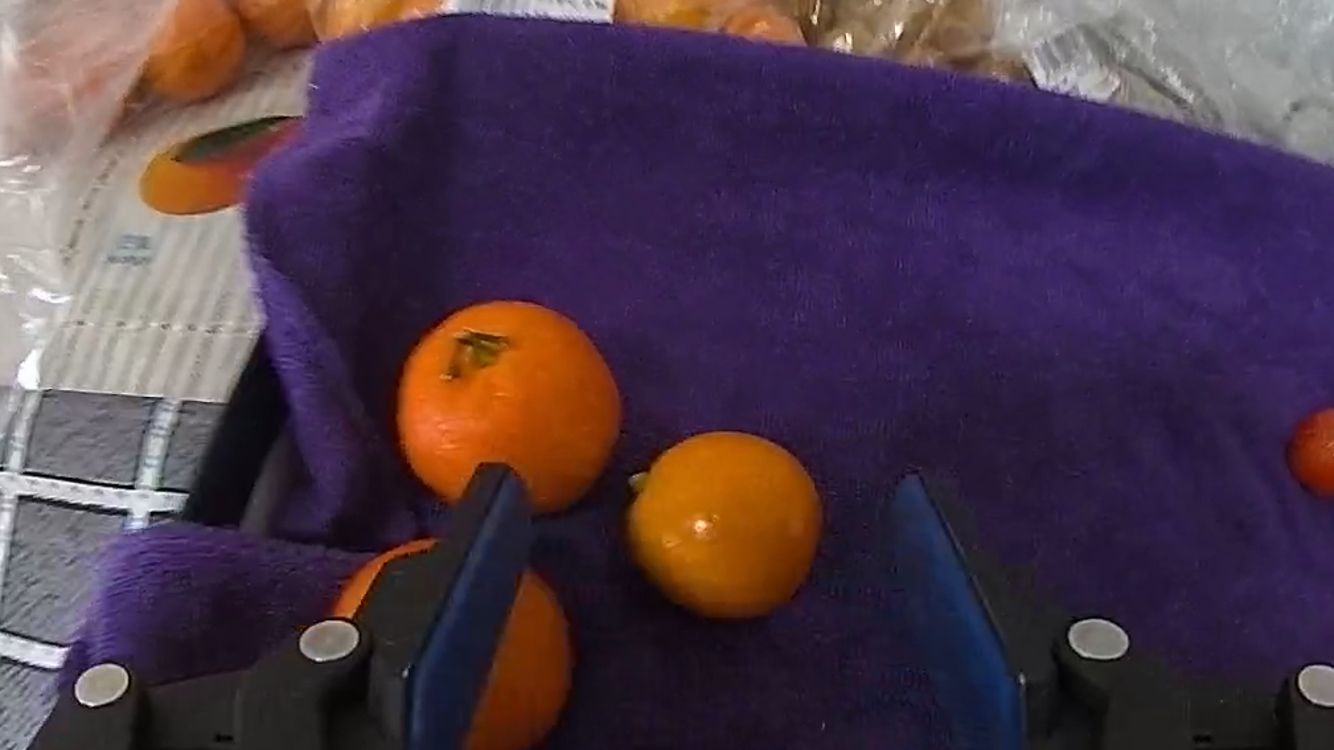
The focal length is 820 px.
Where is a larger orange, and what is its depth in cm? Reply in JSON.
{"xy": [722, 516], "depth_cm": 13.2}
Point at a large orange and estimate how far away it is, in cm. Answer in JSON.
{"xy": [509, 380], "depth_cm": 13.8}
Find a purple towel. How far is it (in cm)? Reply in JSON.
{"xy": [1090, 314], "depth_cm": 20.5}
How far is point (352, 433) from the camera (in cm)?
13.9
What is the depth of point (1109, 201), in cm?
22.3
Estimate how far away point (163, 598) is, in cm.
10.2
